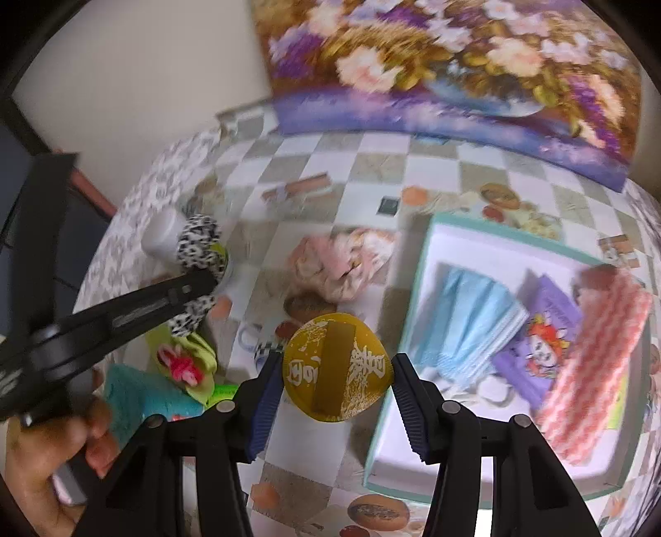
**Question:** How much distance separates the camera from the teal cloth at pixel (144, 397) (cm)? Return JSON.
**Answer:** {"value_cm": 14.5}

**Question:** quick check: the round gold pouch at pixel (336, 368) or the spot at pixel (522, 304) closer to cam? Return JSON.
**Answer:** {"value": "round gold pouch at pixel (336, 368)"}

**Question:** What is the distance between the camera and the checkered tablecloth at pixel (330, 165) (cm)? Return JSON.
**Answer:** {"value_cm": 29.9}

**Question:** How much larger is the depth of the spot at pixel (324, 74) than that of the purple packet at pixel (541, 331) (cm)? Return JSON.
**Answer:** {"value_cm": 10.7}

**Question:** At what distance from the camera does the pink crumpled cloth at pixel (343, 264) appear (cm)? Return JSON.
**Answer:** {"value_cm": 20.4}

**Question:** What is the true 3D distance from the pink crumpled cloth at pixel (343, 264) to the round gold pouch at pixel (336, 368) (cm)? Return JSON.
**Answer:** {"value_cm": 11.2}

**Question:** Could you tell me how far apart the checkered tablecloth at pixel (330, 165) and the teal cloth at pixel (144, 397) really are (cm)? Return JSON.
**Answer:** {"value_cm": 32.3}

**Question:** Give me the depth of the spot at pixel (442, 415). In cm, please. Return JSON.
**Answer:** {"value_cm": 7.1}

